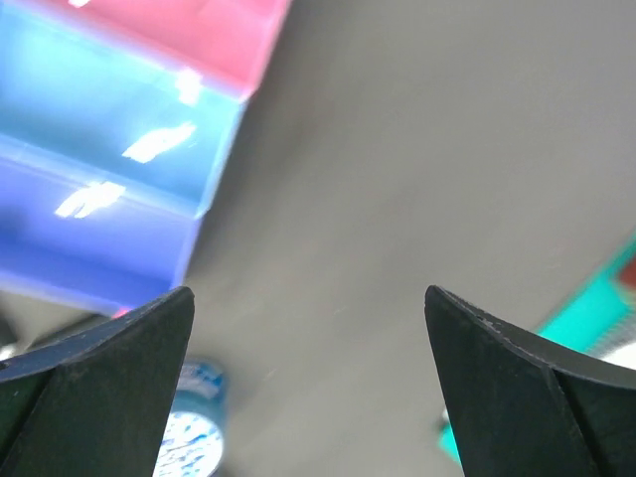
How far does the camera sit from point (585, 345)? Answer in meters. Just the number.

0.393

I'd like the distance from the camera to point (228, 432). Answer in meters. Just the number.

0.348

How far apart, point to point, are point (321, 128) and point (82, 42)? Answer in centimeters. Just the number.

17.3

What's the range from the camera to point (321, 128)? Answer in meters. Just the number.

0.300

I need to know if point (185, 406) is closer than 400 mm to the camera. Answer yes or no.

yes

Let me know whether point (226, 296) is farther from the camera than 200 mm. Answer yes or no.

yes

